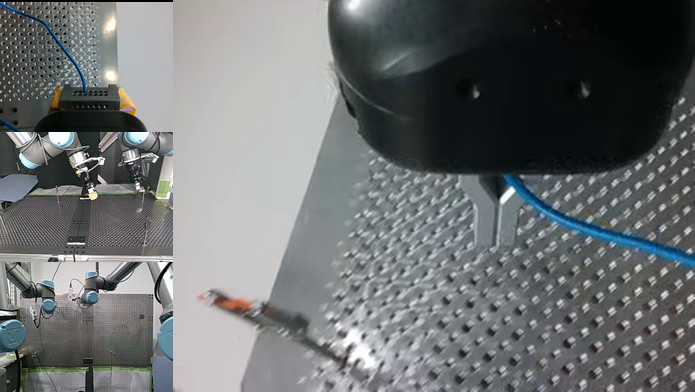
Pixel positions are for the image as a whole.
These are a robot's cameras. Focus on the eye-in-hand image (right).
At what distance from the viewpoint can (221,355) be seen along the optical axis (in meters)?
0.417

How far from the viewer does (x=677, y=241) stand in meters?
0.406

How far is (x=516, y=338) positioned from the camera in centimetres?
38.6

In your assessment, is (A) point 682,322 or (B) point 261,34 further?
(B) point 261,34

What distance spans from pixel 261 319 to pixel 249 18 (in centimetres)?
48.6

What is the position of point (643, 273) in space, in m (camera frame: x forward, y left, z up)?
(0.396, -0.171, -0.063)

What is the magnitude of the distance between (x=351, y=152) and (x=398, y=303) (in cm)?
16.3

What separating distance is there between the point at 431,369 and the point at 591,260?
158mm

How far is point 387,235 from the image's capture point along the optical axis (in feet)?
1.458

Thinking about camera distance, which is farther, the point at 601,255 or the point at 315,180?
the point at 315,180

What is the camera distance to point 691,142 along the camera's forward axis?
0.448 metres

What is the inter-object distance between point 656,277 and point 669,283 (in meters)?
0.011

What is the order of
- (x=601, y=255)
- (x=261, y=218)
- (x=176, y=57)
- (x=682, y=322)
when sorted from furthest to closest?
(x=176, y=57), (x=261, y=218), (x=601, y=255), (x=682, y=322)

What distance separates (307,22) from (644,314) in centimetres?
49.5

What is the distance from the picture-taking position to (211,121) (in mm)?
549

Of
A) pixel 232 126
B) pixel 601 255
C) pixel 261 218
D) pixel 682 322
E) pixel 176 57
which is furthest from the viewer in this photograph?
pixel 176 57

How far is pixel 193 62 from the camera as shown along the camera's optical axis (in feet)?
1.976

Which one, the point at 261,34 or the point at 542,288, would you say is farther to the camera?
the point at 261,34

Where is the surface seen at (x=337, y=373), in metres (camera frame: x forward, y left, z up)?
(0.392, 0.076, -0.140)

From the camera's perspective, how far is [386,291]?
41.9 cm

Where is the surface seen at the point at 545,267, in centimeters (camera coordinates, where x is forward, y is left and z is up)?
(40.9, -9.4, -5.9)

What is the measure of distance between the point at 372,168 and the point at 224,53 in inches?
10.41

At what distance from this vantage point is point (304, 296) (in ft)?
1.404
